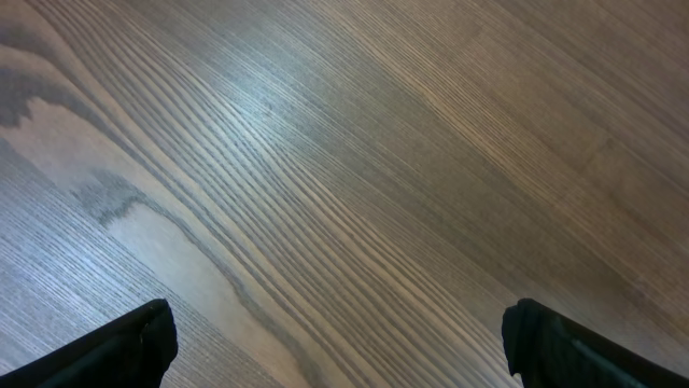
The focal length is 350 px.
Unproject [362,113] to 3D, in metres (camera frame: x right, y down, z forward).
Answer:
(0.014, -0.075, 0.324)

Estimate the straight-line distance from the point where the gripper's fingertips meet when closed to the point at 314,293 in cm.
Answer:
21.3

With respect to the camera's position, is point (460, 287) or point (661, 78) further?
point (661, 78)

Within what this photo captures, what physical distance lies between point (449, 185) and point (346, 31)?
17.6cm

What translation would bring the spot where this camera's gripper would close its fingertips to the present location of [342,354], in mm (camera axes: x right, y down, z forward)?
(-2, 101, 201)

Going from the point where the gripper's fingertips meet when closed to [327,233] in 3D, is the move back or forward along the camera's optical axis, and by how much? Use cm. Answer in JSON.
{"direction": "forward", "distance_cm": 21.2}

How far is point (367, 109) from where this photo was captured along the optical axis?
1.065 ft

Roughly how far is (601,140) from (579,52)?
0.093 meters

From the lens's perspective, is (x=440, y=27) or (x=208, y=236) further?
(x=440, y=27)

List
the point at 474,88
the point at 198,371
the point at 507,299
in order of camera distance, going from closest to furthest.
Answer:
the point at 198,371
the point at 507,299
the point at 474,88

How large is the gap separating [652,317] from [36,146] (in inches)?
22.59

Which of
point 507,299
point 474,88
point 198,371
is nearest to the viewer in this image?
point 198,371

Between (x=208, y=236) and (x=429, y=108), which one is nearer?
(x=208, y=236)

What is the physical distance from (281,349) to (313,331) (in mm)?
31

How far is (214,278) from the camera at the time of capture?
296 mm

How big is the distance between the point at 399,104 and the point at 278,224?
15.8 cm

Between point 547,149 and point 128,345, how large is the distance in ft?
1.186

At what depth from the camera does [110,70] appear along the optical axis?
1.021ft

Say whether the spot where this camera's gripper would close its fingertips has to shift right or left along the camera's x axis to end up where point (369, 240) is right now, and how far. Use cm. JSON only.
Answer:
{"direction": "right", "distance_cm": 2.1}

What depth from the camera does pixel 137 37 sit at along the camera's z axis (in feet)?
1.040

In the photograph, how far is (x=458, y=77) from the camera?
1.105 ft

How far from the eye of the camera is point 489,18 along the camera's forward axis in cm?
34.9

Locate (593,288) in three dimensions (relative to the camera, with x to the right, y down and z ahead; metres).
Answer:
(0.229, 0.086, 0.320)

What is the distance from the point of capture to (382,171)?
0.318 meters

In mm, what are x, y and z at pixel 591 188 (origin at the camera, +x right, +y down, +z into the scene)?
(235, -7, 333)

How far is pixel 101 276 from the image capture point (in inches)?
11.39

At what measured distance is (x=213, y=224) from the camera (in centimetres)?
30.1
